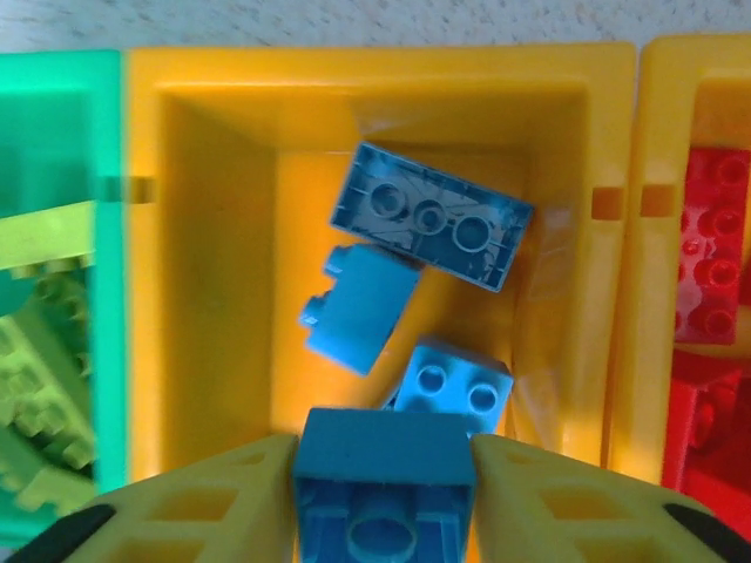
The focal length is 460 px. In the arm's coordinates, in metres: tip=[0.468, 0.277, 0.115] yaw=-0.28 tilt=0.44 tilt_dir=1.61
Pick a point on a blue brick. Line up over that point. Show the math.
Blue brick: pixel (381, 499)
Going straight down, the gripper lands at: (384, 456)
Error right in the picture ≈ 0.002 m
Error up in the picture ≈ -0.002 m
Picture right, in the arm's axes = (cos(yaw), sin(yaw)) = (cos(-0.28), sin(-0.28)) = (0.961, -0.276)
Picture up, in the arm's axes = (-sin(yaw), cos(yaw)) = (0.276, 0.961)
Move = error right * picture right + error up * picture up = 0.002 * (0.961, -0.276) + (-0.002) * (0.276, 0.961) = (0.001, -0.002) m
Target = tip + move = (0.468, 0.277) + (0.001, -0.002) = (0.469, 0.275) m
Length of the move = sqrt(0.001^2 + (-0.002)^2) = 0.002 m
Lined up to begin with (within 0.02 m)? 0.002 < 0.02, so yes
